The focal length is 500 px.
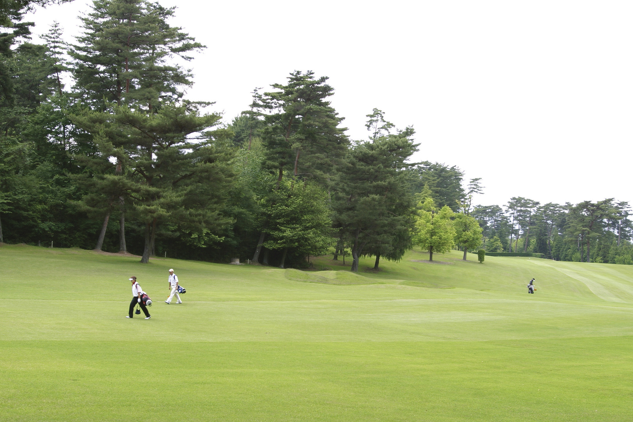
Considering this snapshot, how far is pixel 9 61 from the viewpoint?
194ft

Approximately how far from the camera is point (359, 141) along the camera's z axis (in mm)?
62329

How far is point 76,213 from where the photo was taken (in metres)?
49.2

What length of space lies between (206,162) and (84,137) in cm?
1573

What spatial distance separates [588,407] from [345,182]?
50.2 metres

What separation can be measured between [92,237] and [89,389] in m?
47.3

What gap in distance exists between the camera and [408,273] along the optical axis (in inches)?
2526

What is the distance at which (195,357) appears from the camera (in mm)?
12238

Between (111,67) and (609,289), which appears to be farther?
(609,289)

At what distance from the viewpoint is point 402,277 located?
60.0 metres

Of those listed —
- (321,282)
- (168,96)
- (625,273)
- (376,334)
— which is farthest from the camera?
(625,273)

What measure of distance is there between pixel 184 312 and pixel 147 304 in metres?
2.61

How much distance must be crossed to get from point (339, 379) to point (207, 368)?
297 cm

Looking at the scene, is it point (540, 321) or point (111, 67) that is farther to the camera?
point (111, 67)

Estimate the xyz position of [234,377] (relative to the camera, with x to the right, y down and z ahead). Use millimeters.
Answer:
(-1721, 3487, 10336)

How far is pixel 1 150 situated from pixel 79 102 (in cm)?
824

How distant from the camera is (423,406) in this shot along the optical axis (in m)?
9.14

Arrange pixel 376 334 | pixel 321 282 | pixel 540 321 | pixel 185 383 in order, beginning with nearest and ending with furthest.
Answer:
pixel 185 383 < pixel 376 334 < pixel 540 321 < pixel 321 282

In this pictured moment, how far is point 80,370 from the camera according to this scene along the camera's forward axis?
10.1 m

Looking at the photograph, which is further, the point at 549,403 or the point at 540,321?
the point at 540,321

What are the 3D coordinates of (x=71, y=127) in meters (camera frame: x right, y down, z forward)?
(-25.35, -8.59, 51.61)

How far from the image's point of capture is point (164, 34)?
4656cm

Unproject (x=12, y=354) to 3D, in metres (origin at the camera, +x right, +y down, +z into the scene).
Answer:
(-6.77, 3.21, 11.01)
